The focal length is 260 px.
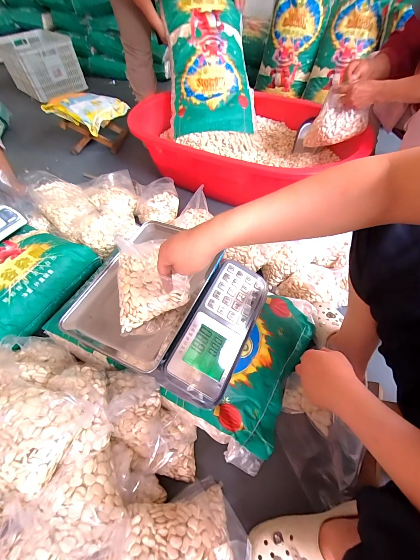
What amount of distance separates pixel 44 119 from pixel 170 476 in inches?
84.71

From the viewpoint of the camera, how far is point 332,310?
2.414 feet

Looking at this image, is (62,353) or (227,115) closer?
(62,353)

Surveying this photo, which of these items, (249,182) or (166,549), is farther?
(249,182)

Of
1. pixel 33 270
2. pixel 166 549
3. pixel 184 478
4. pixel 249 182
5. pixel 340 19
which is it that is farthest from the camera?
pixel 340 19

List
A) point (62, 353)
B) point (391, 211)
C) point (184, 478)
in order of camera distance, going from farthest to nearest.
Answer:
point (62, 353)
point (184, 478)
point (391, 211)

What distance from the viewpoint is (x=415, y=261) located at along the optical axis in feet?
1.245

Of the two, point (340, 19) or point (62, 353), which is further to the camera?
point (340, 19)

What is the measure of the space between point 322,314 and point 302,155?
2.352 ft

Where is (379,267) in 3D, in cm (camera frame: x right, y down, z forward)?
(26.3, -1.9, 40.4)

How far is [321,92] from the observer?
1386 mm

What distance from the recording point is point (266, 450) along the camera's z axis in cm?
55.2

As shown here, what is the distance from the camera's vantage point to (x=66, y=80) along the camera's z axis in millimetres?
2013

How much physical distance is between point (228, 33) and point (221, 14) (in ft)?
0.276

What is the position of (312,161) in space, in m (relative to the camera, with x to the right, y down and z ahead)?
(0.415, -0.481, 1.058)

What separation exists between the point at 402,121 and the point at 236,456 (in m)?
1.280

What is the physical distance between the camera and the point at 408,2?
117.6cm

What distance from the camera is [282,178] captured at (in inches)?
32.58

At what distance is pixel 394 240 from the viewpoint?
0.389 metres

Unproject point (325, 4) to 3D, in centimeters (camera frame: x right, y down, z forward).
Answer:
(58.0, -138.7, 131.6)

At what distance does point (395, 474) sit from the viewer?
0.942ft

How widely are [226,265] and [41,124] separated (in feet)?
6.009

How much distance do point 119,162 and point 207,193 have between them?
64.5 cm
